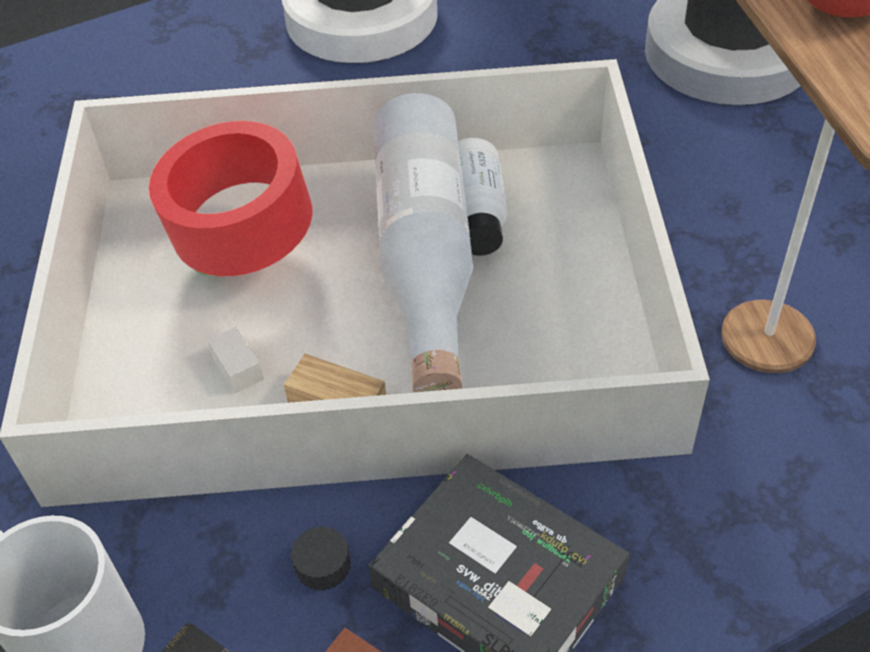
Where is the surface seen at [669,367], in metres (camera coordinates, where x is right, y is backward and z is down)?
(0.146, -0.690, 0.026)

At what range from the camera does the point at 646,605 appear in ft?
2.03

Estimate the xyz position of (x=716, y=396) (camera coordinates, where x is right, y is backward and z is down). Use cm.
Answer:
(18.0, -71.0, 4.5)

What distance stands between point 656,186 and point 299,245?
273 mm

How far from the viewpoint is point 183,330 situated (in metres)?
0.76

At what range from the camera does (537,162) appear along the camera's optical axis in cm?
85.7

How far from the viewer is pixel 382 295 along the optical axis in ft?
2.54

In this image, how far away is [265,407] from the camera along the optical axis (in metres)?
0.62

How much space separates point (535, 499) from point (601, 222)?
0.26 metres

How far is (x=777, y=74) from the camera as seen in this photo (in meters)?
0.87

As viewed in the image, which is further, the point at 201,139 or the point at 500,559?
the point at 201,139

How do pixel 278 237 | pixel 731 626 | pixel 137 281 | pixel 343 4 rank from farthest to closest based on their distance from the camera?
pixel 343 4 → pixel 137 281 → pixel 278 237 → pixel 731 626

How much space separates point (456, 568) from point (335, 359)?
188 mm

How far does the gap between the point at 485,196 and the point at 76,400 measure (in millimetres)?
308

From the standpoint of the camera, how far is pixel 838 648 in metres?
1.35

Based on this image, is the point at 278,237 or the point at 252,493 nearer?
the point at 252,493

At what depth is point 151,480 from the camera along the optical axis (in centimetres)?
66.3
